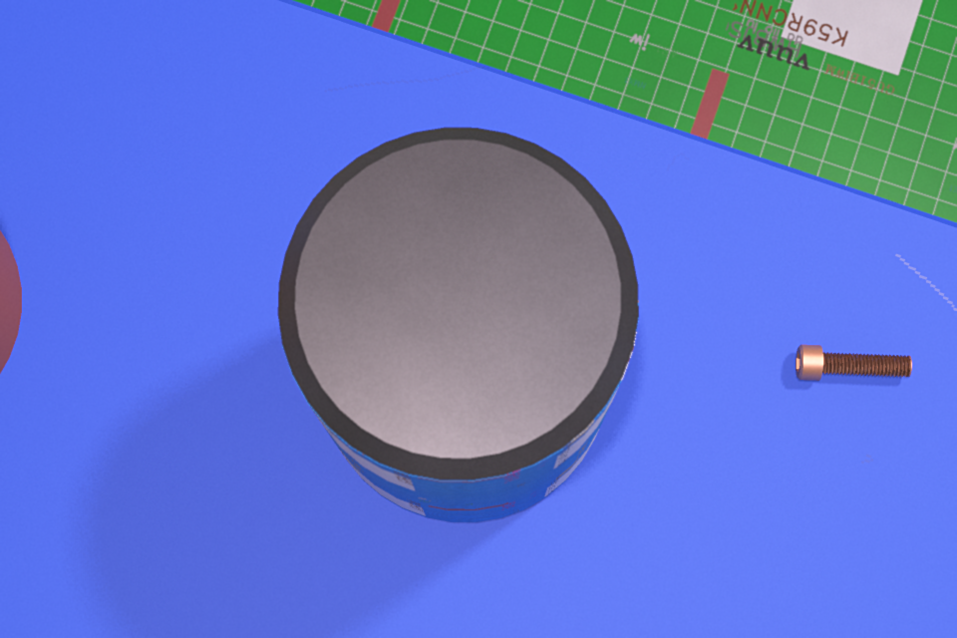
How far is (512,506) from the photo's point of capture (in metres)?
0.426

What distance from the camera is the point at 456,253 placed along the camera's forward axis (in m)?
0.352

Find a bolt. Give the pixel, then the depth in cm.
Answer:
[848,364], 45.1 cm

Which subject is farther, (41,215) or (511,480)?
(41,215)

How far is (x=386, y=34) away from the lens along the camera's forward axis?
18.83 inches

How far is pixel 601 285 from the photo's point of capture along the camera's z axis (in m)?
0.350

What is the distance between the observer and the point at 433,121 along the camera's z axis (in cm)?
47.2

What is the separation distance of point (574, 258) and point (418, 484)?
0.059 meters

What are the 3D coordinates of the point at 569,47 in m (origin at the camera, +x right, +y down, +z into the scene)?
(0.067, -0.199, 1.268)

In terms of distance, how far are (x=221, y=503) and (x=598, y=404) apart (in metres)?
0.142

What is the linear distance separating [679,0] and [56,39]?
33.63 inches

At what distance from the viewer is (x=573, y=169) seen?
35.9 centimetres

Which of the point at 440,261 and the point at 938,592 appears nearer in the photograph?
the point at 440,261

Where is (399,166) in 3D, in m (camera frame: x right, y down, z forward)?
(-0.016, -0.031, 0.356)

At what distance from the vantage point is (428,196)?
0.354 m

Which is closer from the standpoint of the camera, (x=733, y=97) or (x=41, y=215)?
(x=41, y=215)

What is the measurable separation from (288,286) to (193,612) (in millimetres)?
130

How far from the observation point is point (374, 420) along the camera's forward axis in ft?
1.132
